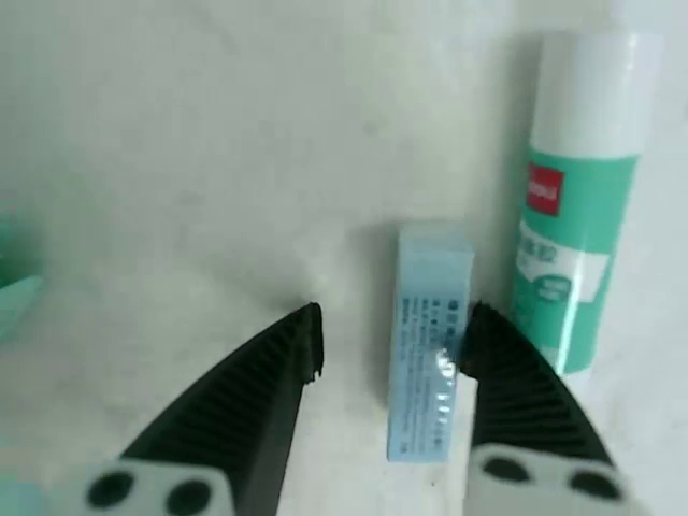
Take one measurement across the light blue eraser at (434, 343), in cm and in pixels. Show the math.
Real span ≈ 1.9 cm
Opposite edges: (392, 340), (459, 345)
Span in pixels = √((459 - 392)² + (345 - 340)²) = 67 px
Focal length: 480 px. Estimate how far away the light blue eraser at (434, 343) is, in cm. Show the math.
Depth = focal length × real span / span in pixels = 480 × 1.9 / 67 = 13.6 cm
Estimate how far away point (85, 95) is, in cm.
13.5
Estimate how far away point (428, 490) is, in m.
0.195
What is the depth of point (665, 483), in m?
0.198
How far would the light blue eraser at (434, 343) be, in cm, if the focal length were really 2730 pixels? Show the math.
Depth = focal length × real span / span in pixels = 2730 × 1.9 / 67 = 77.4 cm
